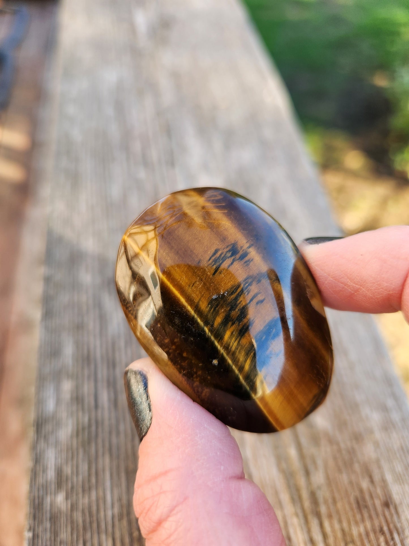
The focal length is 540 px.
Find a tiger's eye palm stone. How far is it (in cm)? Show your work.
Location: (226, 307)
Opposite edges: (155, 202), (302, 417)
Apparent size = √((302 − 155)² + (417 − 202)²) = 260 px
Actual size ≈ 5.1 cm
Distance = focal length × actual size ÷ apparent size = 540 × 5.1 ÷ 260 = 10.6 cm
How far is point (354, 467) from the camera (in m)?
0.115
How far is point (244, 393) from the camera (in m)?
0.103
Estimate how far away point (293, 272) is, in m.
0.109
